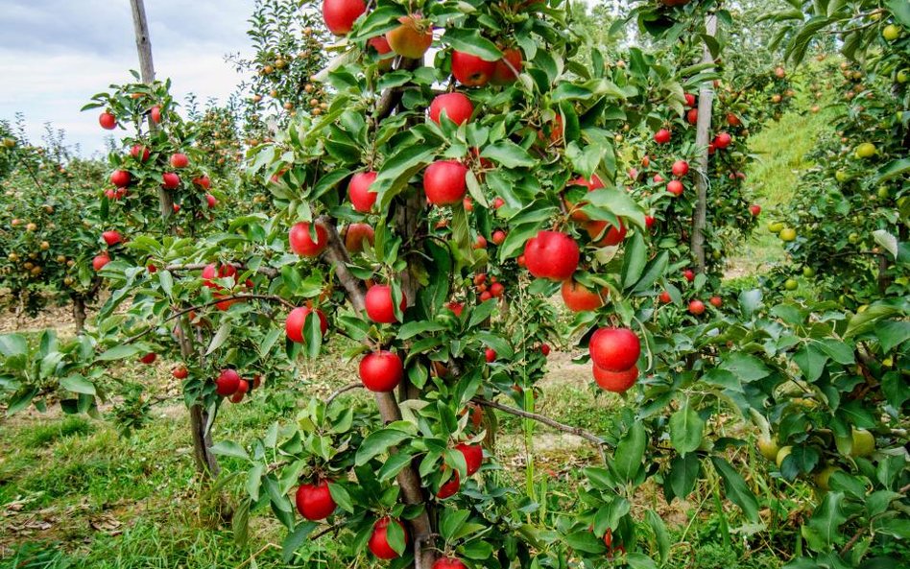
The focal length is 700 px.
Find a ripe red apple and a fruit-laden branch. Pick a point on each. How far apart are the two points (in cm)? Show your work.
Ripe red apple: at (551, 255), depth: about 85.2 cm
Fruit-laden branch: at (206, 306), depth: about 126.6 cm
Gap in the image plane: about 56.9 cm
Depth gap = 126.6 - 85.2 = 41.4 cm
Total distance = sqrt(gap in the image plane^2 + depth gap^2) = sqrt(56.9^2 + 41.4^2) = 70.4 cm
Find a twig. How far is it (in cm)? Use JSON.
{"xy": [548, 423], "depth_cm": 102.7}
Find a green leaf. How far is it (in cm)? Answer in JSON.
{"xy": [736, 488], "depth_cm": 93.6}
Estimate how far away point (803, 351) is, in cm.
101.8
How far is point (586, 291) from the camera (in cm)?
89.7
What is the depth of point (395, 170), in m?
0.873
